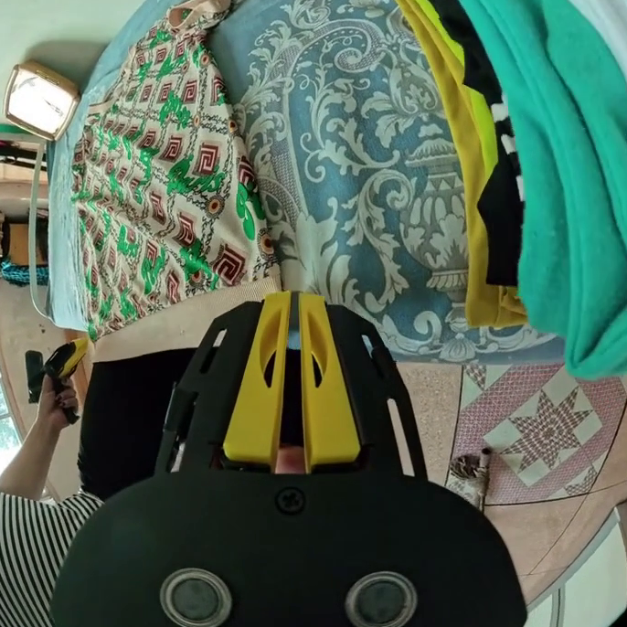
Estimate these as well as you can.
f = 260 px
**Question:** Estimate depth: point <508, 412>. [cm]
**Answer:** 66.9cm.

**Question:** For this image, is point <76, 187> less than 24cm away from the camera? Write 1 for yes and 0 for no.
**Answer:** 0

**Question:** How much more remote from the camera is point <138, 148> than point <338, 253> in cm?
**Answer:** 9.5cm.

**Question:** Point <204, 97> or point <438, 358>: which one is nearer the camera?
**Answer:** Point <438, 358>.

**Question:** Straight-line distance, point <338, 253> to point <204, 97> in cm?
**Answer:** 29.0cm.

**Question:** distance camera point <286, 207>
[cm]
**Answer:** 23.3cm.

**Question:** If I drew a straight line from point <438, 358> to point <508, 412>, how long would it be in cm?
**Answer:** 75.1cm.

**Question:** If you measured straight from point <76, 187> to point <286, 207> with a ruler, what would you get in cm?
**Answer:** 78.3cm.

